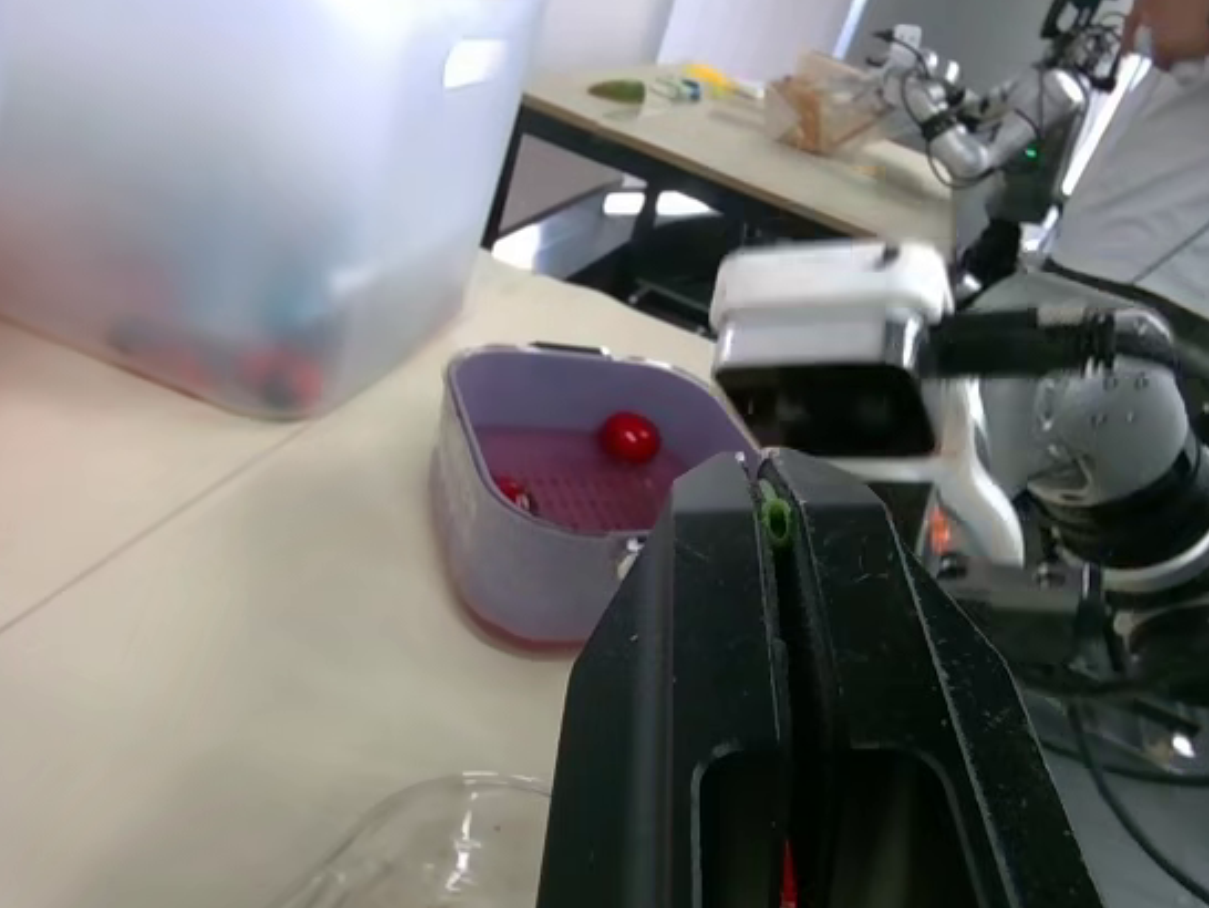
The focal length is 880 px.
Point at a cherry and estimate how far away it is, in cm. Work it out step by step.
Location: (623, 439)
Opposite edges: (596, 438), (660, 438)
Apparent span = 660 − 596 = 64 px
Actual span ≈ 3.3 cm
Distance from the camera = focal length × actual span ÷ apparent span = 880 × 3.3 ÷ 64 = 45.4 cm
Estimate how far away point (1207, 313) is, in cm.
105.2
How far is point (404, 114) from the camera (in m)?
0.408
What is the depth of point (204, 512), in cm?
38.3
